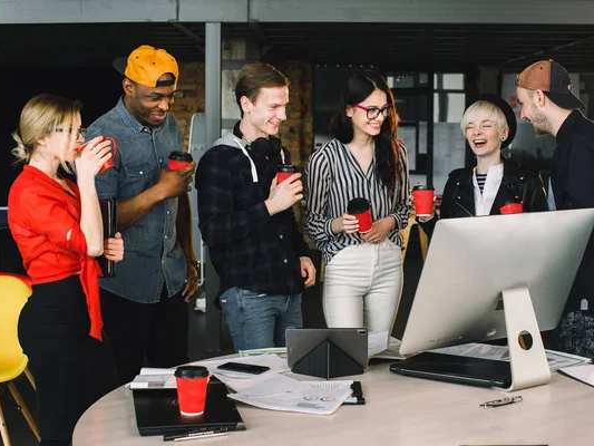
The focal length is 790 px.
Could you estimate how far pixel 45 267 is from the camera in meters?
2.55

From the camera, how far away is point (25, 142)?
2637 millimetres

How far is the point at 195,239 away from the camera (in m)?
7.55

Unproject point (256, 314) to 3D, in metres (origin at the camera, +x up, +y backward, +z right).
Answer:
(-0.33, -2.85, -0.14)

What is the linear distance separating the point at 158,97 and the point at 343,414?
4.86ft

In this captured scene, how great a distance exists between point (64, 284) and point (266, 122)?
0.91m

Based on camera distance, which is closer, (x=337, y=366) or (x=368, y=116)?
(x=337, y=366)

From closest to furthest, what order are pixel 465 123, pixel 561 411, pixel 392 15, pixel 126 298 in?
pixel 561 411
pixel 126 298
pixel 465 123
pixel 392 15

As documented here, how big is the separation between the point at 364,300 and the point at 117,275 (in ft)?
3.22

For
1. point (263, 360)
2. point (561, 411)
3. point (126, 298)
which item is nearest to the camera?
point (561, 411)

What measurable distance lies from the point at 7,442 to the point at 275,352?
167 cm

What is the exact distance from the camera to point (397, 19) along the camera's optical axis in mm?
5864

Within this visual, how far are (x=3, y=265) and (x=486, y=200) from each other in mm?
6142

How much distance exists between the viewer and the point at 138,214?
2.83m

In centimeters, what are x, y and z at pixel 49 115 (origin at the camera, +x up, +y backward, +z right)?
(35, -260, -81)

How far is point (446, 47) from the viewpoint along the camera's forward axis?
941 cm

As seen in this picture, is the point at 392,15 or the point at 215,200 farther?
the point at 392,15

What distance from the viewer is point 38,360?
98.5 inches

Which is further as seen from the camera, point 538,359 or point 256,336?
point 256,336

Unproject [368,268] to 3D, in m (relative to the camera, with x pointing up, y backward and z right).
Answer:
(-0.18, -3.12, 0.28)

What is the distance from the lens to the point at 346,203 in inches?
126

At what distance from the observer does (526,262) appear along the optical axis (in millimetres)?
2156

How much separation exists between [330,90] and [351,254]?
848cm
